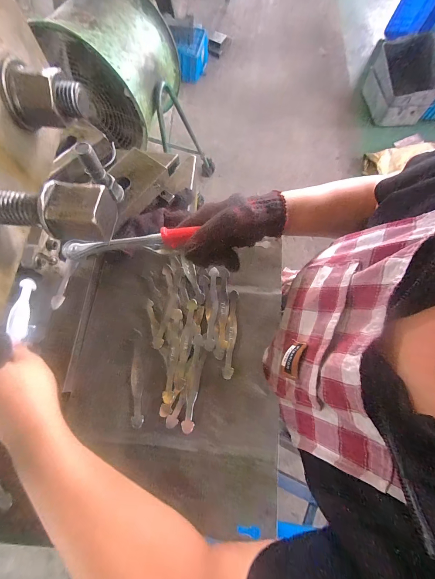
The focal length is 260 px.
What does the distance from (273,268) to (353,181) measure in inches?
7.14

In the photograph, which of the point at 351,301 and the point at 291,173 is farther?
the point at 291,173

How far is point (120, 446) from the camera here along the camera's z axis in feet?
1.289

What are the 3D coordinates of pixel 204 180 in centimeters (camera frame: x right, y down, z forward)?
(-7.5, -63.1, 150.5)

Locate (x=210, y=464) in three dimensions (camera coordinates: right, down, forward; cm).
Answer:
(-1.0, 25.8, 38.3)

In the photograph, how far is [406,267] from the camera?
0.706 feet

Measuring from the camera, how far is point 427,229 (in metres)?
0.220

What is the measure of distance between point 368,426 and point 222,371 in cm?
24.6

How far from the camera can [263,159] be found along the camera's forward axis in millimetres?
1889

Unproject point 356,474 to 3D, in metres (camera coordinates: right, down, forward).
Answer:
(0.108, 0.144, 0.202)

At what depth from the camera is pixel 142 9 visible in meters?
0.812

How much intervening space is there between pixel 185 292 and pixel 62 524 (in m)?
0.325

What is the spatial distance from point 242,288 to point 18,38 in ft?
1.253

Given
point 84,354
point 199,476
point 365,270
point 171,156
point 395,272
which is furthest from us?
point 171,156

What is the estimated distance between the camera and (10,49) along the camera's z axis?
0.612 ft

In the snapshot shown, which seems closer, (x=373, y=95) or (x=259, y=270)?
(x=259, y=270)

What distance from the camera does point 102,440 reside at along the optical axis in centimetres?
39.0

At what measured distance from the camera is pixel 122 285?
1.524 feet

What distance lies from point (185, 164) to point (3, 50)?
0.396 m

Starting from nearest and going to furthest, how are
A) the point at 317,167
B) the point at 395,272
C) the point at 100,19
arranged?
the point at 395,272 → the point at 100,19 → the point at 317,167

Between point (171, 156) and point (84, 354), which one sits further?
point (171, 156)

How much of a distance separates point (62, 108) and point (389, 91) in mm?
2173

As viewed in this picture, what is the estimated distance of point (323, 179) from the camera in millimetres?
2127
